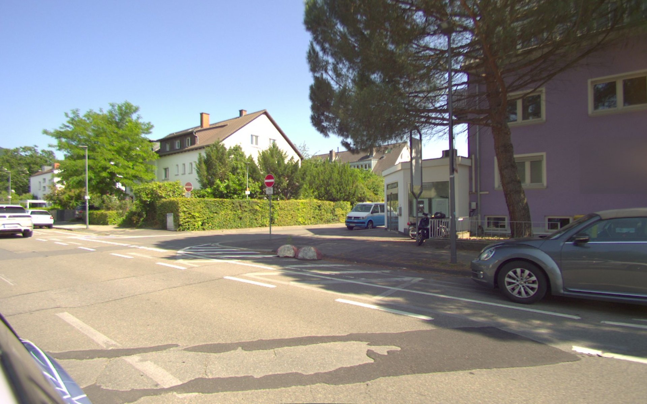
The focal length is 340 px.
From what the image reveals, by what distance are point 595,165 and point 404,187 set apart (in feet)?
24.7

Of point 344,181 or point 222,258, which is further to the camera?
point 344,181

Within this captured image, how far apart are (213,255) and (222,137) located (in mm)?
21005

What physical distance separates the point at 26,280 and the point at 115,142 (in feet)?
87.6

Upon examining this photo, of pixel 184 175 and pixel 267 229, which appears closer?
pixel 267 229

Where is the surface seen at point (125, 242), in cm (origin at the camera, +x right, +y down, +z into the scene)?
(-961, 202, 1678)

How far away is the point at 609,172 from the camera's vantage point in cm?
1298

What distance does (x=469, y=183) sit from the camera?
15901 mm

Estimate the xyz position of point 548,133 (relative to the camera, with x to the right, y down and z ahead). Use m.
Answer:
(9.58, -2.73, 14.03)

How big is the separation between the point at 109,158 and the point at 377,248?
1023 inches

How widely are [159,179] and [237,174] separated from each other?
13.8m

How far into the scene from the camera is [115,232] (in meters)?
25.0

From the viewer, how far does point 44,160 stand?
7720cm

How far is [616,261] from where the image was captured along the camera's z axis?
4.52 metres

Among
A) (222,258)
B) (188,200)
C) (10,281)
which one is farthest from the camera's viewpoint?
(188,200)

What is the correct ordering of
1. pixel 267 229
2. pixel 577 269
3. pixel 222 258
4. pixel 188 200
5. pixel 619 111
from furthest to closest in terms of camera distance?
1. pixel 267 229
2. pixel 188 200
3. pixel 619 111
4. pixel 222 258
5. pixel 577 269

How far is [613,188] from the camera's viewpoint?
12753mm

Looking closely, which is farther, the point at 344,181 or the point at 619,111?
the point at 344,181

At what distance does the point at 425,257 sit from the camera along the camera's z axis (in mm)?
9581

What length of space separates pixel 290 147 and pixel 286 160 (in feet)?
22.2

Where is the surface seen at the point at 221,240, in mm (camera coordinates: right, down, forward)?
(-5168, 2053, 18004)

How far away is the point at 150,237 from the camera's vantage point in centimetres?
1939

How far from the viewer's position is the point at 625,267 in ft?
14.8
